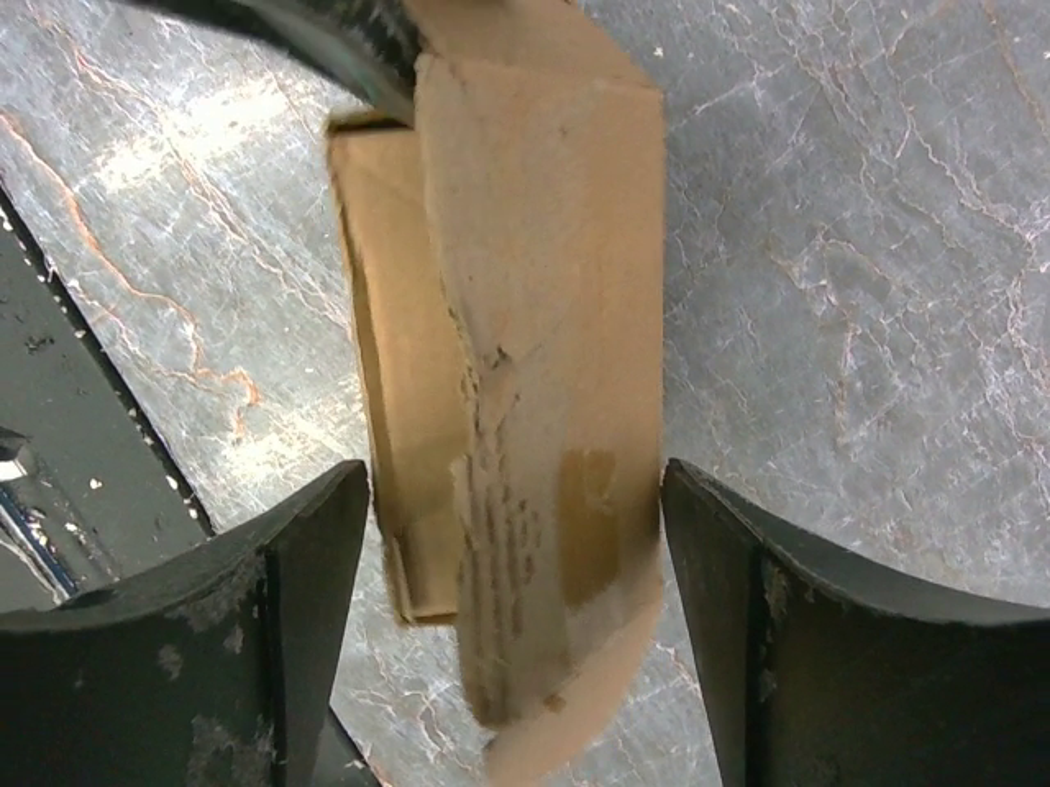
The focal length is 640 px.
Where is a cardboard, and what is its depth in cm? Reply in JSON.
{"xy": [501, 222], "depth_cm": 9.9}
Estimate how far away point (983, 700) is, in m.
0.05
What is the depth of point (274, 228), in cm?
21.9
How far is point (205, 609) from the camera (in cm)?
7.3
